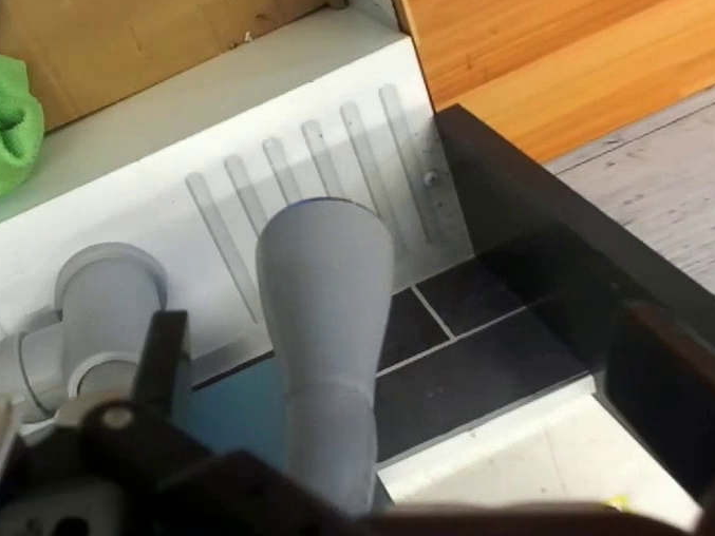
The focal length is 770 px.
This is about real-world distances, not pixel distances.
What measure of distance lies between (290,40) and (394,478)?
0.709ft

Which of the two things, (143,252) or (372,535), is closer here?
(372,535)

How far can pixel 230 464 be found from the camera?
9.2cm

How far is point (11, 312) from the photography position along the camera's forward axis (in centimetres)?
33.1

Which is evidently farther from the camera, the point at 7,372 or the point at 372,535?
the point at 7,372

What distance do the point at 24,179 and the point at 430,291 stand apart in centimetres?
19.4

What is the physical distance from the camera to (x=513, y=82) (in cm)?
35.1

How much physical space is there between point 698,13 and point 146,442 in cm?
34.3

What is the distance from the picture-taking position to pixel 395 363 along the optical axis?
1.091 ft

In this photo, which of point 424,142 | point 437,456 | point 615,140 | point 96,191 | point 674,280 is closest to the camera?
point 674,280

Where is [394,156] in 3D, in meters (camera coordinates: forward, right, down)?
(0.350, 0.016, -0.050)

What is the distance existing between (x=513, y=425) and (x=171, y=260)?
16.0 cm

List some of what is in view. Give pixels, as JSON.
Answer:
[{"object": "spout", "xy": [327, 291]}]

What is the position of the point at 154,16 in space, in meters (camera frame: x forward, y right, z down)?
(0.380, -0.102, -0.127)

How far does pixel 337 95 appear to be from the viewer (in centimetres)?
32.9

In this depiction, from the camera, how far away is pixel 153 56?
1.277ft

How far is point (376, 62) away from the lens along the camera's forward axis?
328 mm

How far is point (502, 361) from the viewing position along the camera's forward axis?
1.027 ft
